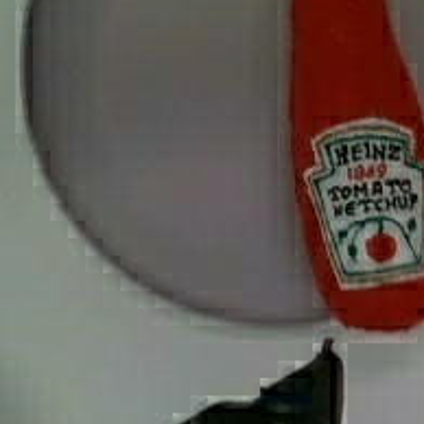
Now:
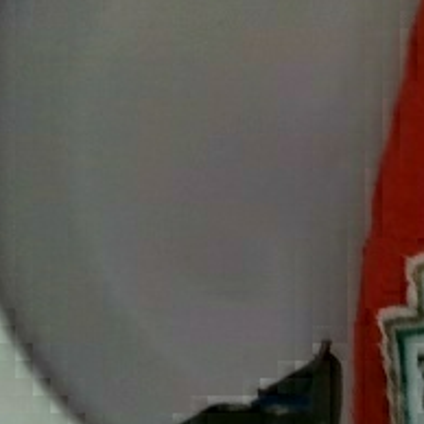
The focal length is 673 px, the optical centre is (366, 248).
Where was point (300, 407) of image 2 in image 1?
on the gripper
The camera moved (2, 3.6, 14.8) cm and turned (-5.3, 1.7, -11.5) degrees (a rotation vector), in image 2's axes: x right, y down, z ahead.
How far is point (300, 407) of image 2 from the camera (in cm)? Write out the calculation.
Same point in image 1: it moves with the camera, so can't triangulate
Depth by eye: about 12.3 cm
